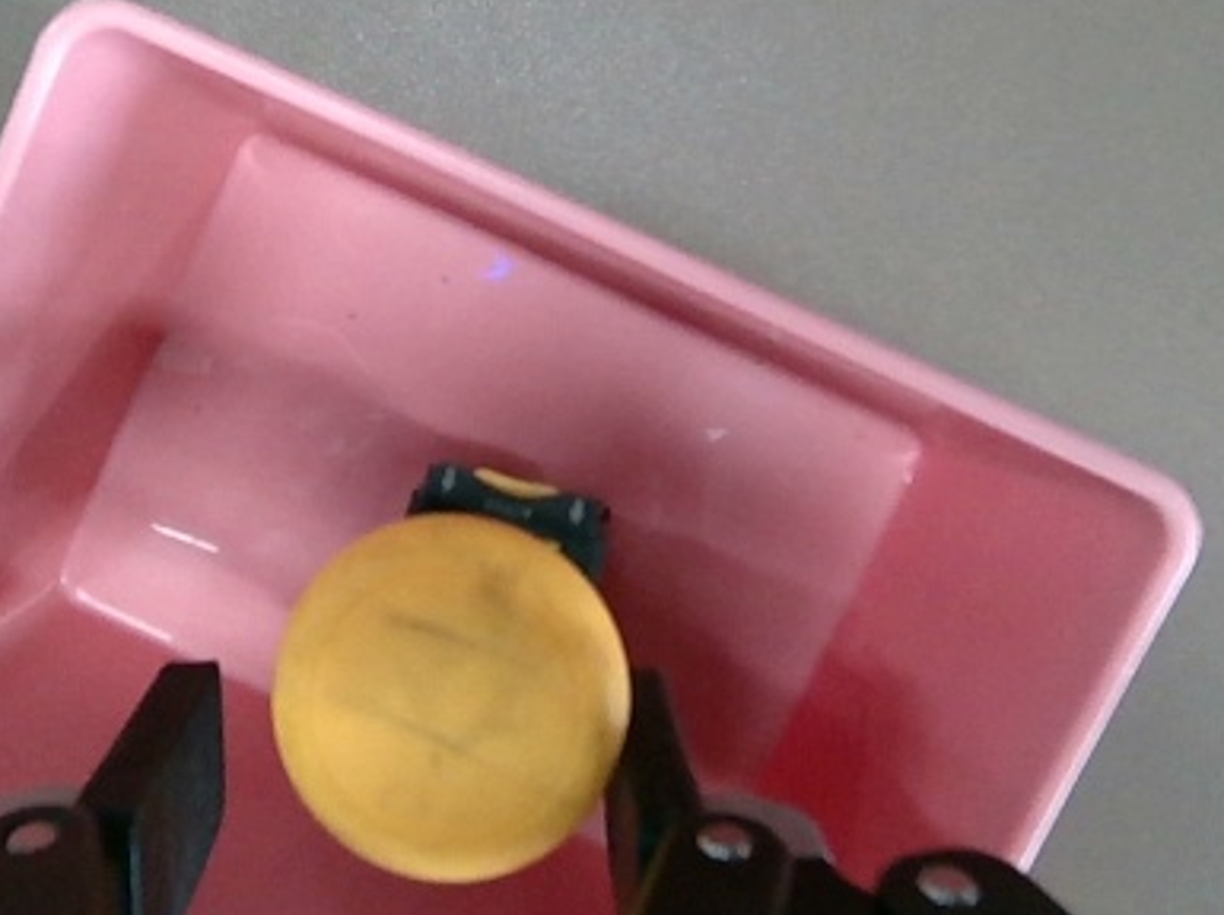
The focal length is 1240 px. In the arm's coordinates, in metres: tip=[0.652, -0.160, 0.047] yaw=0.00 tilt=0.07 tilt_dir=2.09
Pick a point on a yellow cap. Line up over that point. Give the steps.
Yellow cap: pixel (446, 703)
Going straight down, the gripper lands at: (419, 738)
Error right in the image ≈ 0.005 m
Error up in the image ≈ 0.013 m
Image right, in the arm's axes = (cos(yaw), sin(yaw)) = (cos(0.00), sin(0.00)) = (1.000, 0.000)
Image up, in the arm's axes = (-sin(yaw), cos(yaw)) = (0.000, 1.000)
Move = error right × image right + error up × image up = 0.005 × (1.000, 0.000) + 0.013 × (0.000, 1.000) = (0.005, 0.013) m
Target = tip + move = (0.652, -0.160) + (0.005, 0.013) = (0.657, -0.147) m
Distance to move = √(0.005² + 0.013²) = 0.014 m
Lined up to begin with (within 0.02 m)? 0.014 < 0.02, so yes
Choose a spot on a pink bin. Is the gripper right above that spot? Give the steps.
Pink bin: pixel (1, 335)
Going straight down, the gripper lands at: (419, 738)
Error right in the image ≈ -0.050 m
Error up in the image ≈ 0.055 m
Image right, in the arm's axes = (cos(yaw), sin(yaw)) = (cos(0.00), sin(0.00)) = (1.000, 0.000)
Image up, in the arm's axes = (-sin(yaw), cos(yaw)) = (0.000, 1.000)
Move = error right × image right + error up × image up = -0.050 × (1.000, 0.000) + 0.055 × (0.000, 1.000) = (-0.050, 0.055) m
Target = tip + move = (0.652, -0.160) + (-0.050, 0.055) = (0.602, -0.105) m
Distance to move = √((-0.050)² + 0.055²) = 0.074 m
Lined up (within 0.02 m)? 0.074 ≥ 0.02, so no
